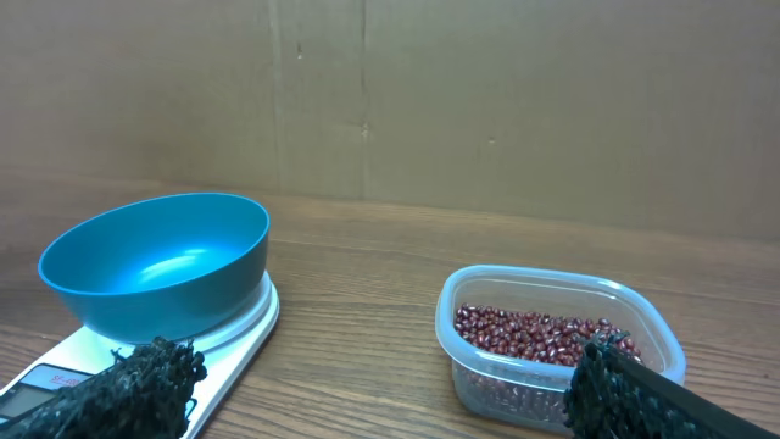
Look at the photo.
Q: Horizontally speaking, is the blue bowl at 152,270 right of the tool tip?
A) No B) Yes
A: A)
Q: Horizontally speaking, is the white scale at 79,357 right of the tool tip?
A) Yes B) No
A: B)
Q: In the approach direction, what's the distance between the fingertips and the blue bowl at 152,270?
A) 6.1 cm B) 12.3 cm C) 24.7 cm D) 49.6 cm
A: C)
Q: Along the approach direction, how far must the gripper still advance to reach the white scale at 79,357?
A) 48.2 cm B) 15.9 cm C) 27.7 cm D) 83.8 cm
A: B)
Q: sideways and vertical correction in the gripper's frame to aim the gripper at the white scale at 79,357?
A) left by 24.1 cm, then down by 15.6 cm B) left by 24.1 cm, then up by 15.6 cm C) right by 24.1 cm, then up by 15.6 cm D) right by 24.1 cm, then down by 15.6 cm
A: A)
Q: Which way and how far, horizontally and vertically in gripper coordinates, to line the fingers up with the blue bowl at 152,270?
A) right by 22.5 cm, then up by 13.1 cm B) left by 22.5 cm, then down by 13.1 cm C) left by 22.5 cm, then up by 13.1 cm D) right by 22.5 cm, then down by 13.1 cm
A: B)
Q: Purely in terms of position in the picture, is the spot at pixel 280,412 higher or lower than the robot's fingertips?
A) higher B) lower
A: B)
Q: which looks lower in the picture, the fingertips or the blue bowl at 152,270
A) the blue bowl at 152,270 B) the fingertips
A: B)
